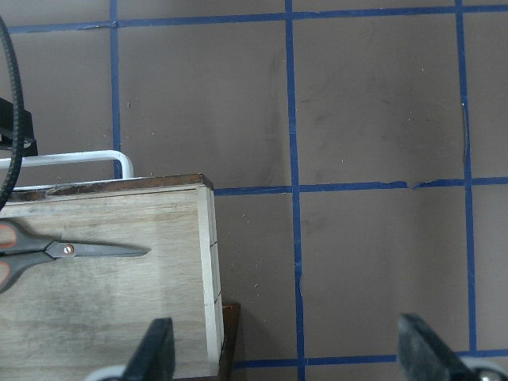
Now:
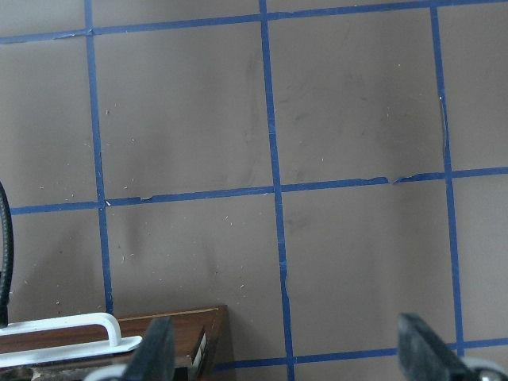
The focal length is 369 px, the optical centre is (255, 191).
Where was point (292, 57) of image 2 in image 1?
[316, 57]
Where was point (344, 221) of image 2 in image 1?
[362, 224]
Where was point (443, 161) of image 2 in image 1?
[463, 168]
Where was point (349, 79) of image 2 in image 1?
[372, 82]
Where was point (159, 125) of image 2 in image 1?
[180, 120]
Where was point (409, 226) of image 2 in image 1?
[427, 232]
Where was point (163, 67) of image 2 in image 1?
[186, 62]
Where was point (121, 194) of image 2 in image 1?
hidden
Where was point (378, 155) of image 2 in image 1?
[398, 159]
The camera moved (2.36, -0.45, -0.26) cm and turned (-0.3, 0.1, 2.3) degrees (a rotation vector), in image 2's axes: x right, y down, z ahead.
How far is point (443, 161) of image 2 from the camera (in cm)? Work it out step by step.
In image 1: (463, 168)
Lens distortion: small
Corrected for the turn = (463, 168) rotated by (0.3, -0.1, -2.3) degrees = (461, 158)
Disparity in x = 461 - 443 = 18 px
Pixels from centre = 461 - 255 = 206 px
Depth = (focal length * move right - pixels from centre * move ahead) / disparity = (369 * 2.36 - 206 * (-0.26)) / 18 = (870.84 - (-53.56)) / 18 = 924.4 / 18 = 51.4 cm
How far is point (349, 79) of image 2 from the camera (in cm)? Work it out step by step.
In image 1: (372, 82)
Lens distortion: small
Corrected for the turn = (372, 82) rotated by (0.3, -0.1, -2.3) degrees = (367, 75)
Disparity in x = 367 - 349 = 18 px
Pixels from centre = 367 - 255 = 112 px
Depth = (focal length * move right - pixels from centre * move ahead) / disparity = (369 * 2.36 - 112 * (-0.26)) / 18 = (870.84 - (-29.12)) / 18 = 899.96 / 18 = 50.0 cm
